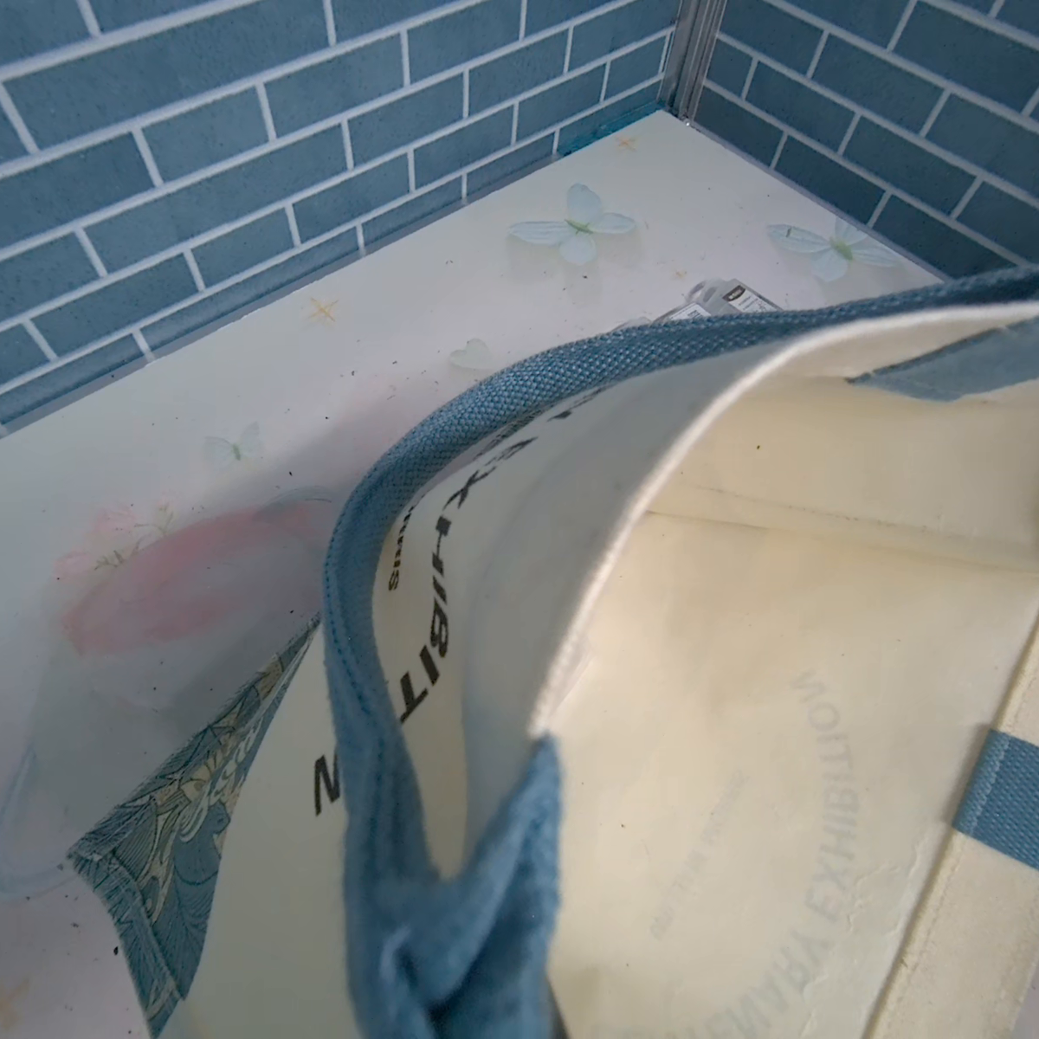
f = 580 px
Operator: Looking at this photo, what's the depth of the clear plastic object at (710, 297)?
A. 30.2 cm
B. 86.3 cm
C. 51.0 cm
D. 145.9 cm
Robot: C. 51.0 cm
